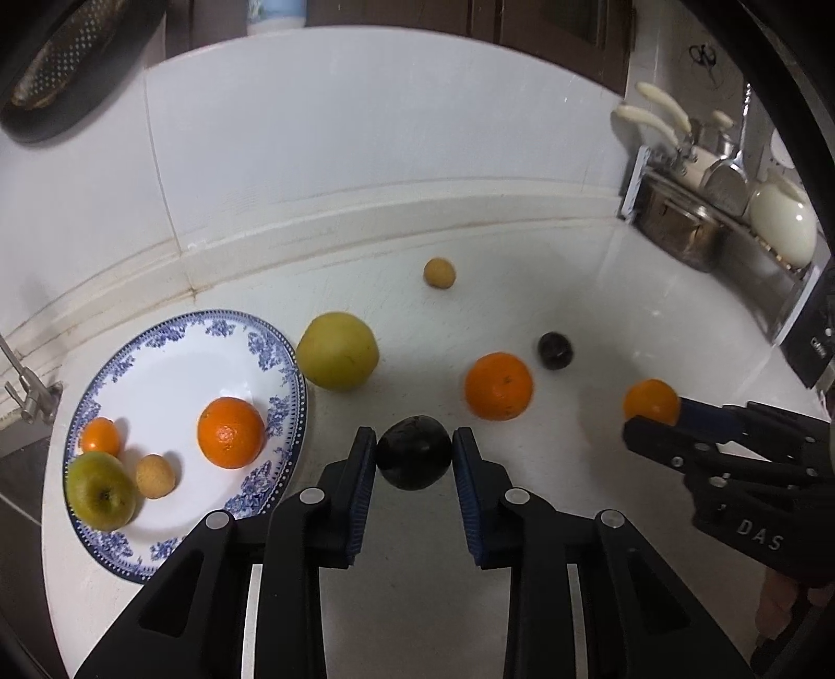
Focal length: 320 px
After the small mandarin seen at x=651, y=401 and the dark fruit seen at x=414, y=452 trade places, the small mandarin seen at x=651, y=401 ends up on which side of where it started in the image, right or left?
left
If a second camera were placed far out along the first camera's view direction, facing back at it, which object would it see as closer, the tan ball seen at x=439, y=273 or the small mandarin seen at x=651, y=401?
the tan ball
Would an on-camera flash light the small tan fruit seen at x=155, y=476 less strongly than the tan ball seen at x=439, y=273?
no
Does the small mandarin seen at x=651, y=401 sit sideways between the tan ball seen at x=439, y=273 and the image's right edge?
yes
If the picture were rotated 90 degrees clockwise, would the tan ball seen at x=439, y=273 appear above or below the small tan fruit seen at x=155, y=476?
below
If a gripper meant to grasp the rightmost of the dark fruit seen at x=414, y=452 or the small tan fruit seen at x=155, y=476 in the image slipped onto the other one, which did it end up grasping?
the small tan fruit
